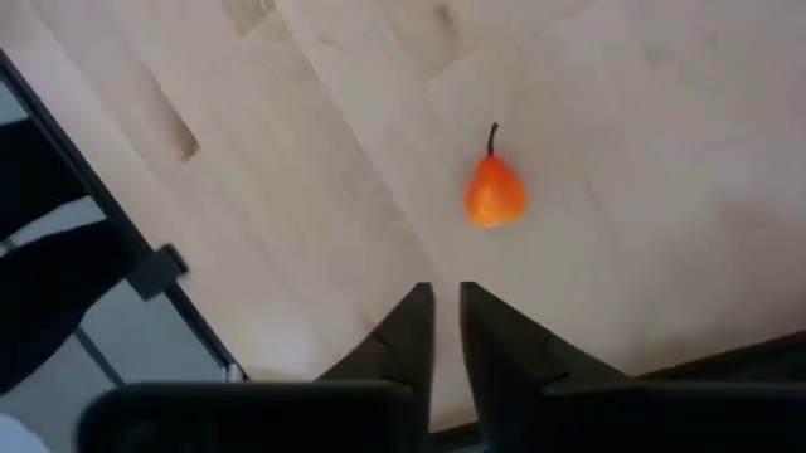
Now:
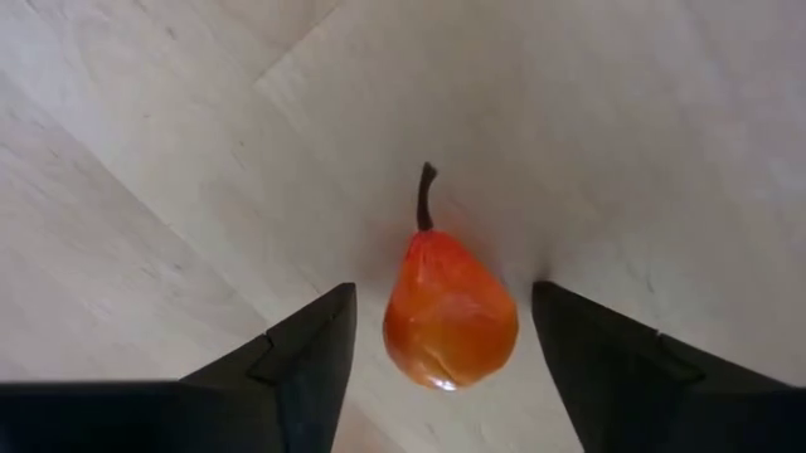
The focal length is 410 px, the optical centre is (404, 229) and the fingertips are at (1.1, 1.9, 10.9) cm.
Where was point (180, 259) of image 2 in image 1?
[365, 169]
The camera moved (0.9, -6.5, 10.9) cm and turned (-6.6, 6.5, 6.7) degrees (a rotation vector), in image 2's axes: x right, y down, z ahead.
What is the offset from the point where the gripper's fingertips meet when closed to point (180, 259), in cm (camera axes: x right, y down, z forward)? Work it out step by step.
Same point in image 1: (365, 169)
Lens distortion: small
Corrected for the turn = (365, 169) rotated by (6.6, -6.5, -6.7) degrees = (306, 126)
Parallax in y = 126 - 259 = -133 px
Pixels from centre = 126 - 229 = -103 px
Depth = (focal length * move down - pixels from centre * move ahead) / parallax = (410 * (-6.5) - (-103) * 10.9) / (-133) = (-2665 - (-1122.7)) / (-133) = -1542.3 / (-133) = 11.6 cm
Right of the camera = (x - centre x) * depth / focal length = (180 - 404) * 11.6 / 410 = -6.3 cm
Down from the camera = (y - centre y) * depth / focal length = (259 - 229) * 11.6 / 410 = 0.8 cm
Offset = (right, down, depth) - fingertips = (-6.3, 0.8, 11.6) - (1.1, 1.9, 10.9) = (-7.4, -1.1, 0.7) cm
Would the fingertips close on that exact spot? no
